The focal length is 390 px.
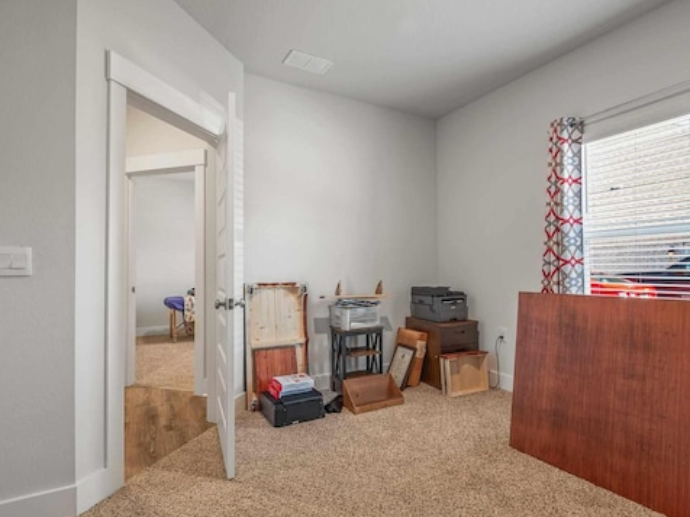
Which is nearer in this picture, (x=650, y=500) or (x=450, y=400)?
(x=650, y=500)

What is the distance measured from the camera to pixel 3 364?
1.52m

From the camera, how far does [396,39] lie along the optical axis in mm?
2713

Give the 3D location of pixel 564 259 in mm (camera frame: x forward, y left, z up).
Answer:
(2776, -1552, -15)

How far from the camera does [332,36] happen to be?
2672mm

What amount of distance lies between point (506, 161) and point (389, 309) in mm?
1656

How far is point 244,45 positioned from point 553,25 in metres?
2.03

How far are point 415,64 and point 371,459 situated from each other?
2.75 meters

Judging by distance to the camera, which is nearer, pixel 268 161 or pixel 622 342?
pixel 622 342

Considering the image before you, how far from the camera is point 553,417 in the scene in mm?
2064

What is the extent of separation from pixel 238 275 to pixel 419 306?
1698mm

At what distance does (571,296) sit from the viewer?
2.10 m

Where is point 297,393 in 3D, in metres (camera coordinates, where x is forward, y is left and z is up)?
(2.70, 0.33, -0.95)

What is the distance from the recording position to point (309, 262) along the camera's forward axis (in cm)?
336

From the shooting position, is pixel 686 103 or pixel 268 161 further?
pixel 268 161

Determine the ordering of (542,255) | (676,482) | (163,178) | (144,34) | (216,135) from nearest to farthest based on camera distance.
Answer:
(676,482)
(144,34)
(216,135)
(542,255)
(163,178)

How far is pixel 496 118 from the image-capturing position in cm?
346

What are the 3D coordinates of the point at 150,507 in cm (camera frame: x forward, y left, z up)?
(166, 85, -108)

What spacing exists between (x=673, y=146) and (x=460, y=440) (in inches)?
84.8

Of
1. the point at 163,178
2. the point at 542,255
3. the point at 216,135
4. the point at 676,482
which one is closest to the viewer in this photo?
the point at 676,482

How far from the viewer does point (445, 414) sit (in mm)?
2731

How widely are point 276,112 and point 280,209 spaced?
79cm

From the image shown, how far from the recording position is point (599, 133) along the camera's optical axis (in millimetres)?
2717
